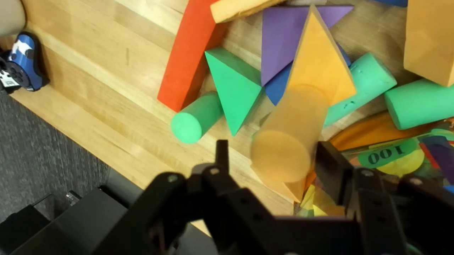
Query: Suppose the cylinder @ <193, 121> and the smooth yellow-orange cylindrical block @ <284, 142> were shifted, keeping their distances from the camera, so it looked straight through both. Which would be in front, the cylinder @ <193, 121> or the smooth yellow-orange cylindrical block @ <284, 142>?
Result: the smooth yellow-orange cylindrical block
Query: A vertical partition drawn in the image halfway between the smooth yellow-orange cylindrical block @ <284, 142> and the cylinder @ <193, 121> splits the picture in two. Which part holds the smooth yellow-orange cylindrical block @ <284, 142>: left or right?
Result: right
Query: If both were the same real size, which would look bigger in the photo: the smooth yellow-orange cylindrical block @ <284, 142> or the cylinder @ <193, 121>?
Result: the smooth yellow-orange cylindrical block
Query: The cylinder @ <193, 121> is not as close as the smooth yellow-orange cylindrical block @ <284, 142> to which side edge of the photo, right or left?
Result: right
